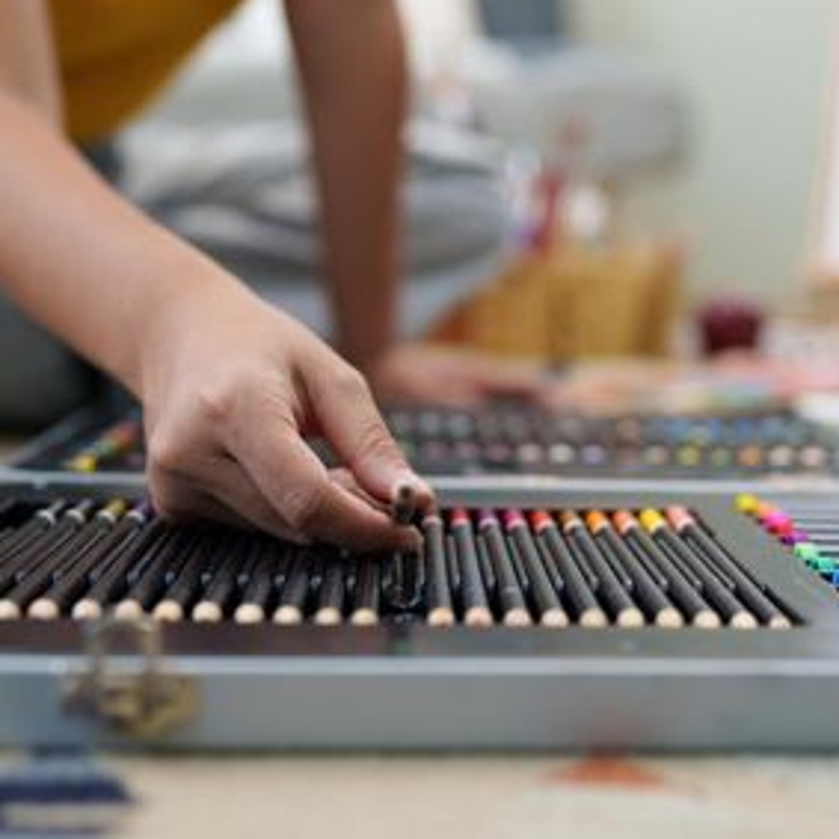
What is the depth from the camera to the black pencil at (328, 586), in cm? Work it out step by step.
Edge pixels: (335, 555), (328, 625)
True size across the line of sight ≈ 2.0 cm
Size in pixels = √((335 - 328)² + (625 - 555)²) = 70 px
Focal length ≈ 1720 px
Distance from the camera = focal length × true size / size in pixels = 1720 × 2.0 / 70 = 49.1 cm
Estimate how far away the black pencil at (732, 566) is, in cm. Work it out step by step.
Edge pixels: (664, 508), (780, 628)
True size across the line of sight ≈ 5.3 cm
Size in pixels = √((780 - 664)² + (628 - 508)²) = 167 px
Distance from the camera = focal length × true size / size in pixels = 1720 × 5.3 / 167 = 54.6 cm
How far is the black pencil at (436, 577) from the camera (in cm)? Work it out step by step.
Edge pixels: (435, 514), (440, 626)
True size across the line of sight ≈ 3.4 cm
Size in pixels = √((440 - 435)² + (626 - 514)²) = 112 px
Distance from the camera = focal length × true size / size in pixels = 1720 × 3.4 / 112 = 52.2 cm
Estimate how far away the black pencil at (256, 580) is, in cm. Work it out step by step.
Edge pixels: (267, 546), (247, 623)
True size across the line of sight ≈ 2.4 cm
Size in pixels = √((267 - 247)² + (623 - 546)²) = 80 px
Distance from the camera = focal length × true size / size in pixels = 1720 × 2.4 / 80 = 51.6 cm
